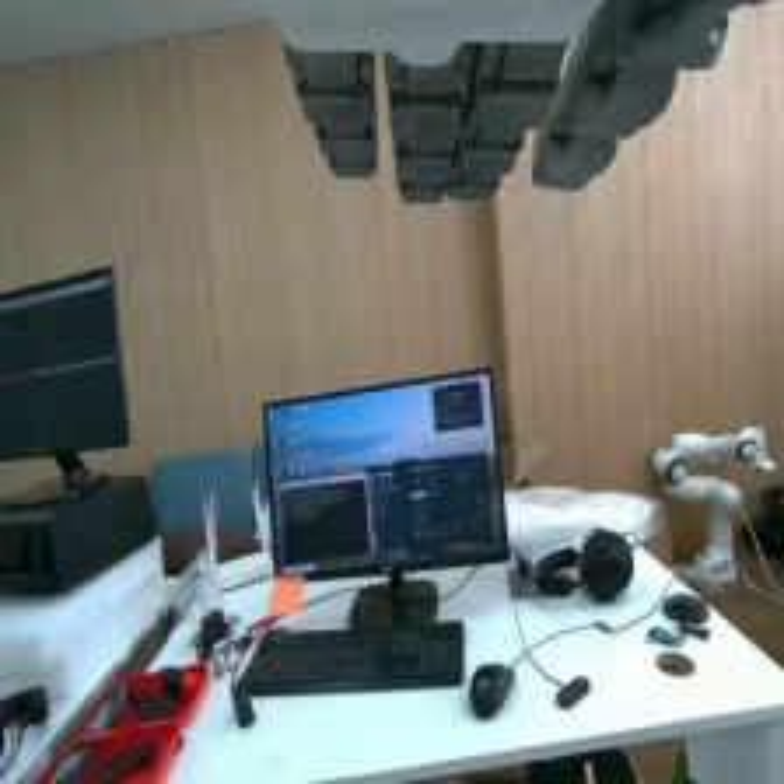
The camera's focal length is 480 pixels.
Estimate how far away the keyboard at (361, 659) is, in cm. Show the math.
Real size ≈ 43.5 cm
Opposite edges: (249, 666), (462, 654)
Apparent size = √((462 − 249)² + (666 − 654)²) = 213 px
Distance = focal length × real size / apparent size = 480 × 43.5 / 213 = 98.0 cm
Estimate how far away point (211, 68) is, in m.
2.749
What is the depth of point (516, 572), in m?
1.179
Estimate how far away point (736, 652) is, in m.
0.825
